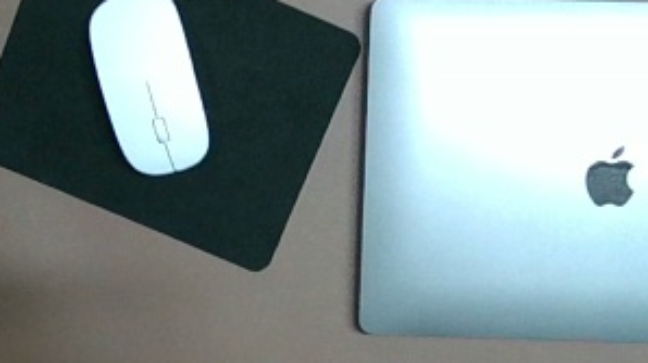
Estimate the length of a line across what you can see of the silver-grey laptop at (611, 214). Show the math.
Physical size ≈ 20.9 cm
Edges: (608, 340), (617, 3)
Size in the image = √((617 - 608)² + (340 - 3)²) = 337 px
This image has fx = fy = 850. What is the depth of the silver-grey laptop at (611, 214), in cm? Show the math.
Depth = focal length × physical size / size in the image = 850 × 20.9 / 337 = 52.7 cm
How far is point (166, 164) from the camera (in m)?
0.519
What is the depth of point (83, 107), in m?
0.530
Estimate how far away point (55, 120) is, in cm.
53.2
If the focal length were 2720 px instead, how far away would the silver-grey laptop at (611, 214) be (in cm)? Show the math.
Depth = focal length × physical size / size in the image = 2720 × 20.9 / 337 = 168.7 cm
